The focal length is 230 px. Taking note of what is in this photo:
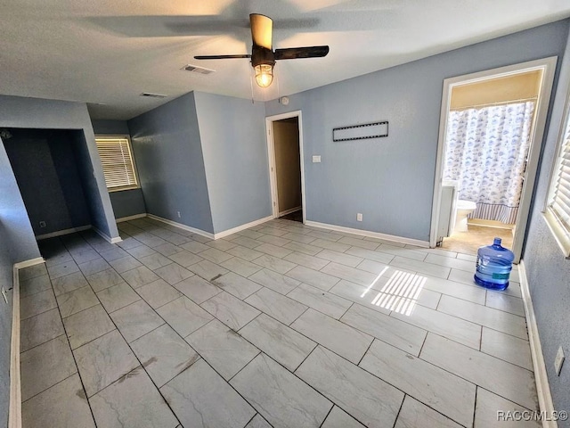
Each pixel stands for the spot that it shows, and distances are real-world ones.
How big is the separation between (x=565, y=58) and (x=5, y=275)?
5718 mm

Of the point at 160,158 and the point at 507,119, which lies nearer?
the point at 507,119

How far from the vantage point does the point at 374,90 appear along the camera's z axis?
3121 mm

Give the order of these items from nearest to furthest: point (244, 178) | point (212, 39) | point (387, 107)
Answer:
1. point (212, 39)
2. point (387, 107)
3. point (244, 178)

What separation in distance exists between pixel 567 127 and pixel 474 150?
2.20 meters

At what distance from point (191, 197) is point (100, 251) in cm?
166

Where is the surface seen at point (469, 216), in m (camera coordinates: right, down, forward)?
(3.14, 0.04, 3.89)

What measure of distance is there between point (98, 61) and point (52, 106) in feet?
6.43

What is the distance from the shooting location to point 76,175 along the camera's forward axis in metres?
4.87

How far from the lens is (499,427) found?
1126 mm

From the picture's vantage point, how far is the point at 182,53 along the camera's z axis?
2188 mm

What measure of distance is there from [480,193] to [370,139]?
213cm

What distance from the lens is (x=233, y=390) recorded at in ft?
4.55

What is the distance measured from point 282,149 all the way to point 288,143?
254 mm

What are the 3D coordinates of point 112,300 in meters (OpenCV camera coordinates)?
(-1.78, 0.89, 2.37)

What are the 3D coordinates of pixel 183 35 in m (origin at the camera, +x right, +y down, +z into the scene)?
(-0.83, -1.46, 1.87)

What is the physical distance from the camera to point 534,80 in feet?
10.6

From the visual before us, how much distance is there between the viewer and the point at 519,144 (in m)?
3.30

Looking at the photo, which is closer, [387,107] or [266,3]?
[266,3]

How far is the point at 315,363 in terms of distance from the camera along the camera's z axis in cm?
153

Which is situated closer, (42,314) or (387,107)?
(42,314)

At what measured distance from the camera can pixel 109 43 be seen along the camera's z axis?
191 cm

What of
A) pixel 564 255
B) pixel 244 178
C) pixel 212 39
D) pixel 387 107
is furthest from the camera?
pixel 244 178
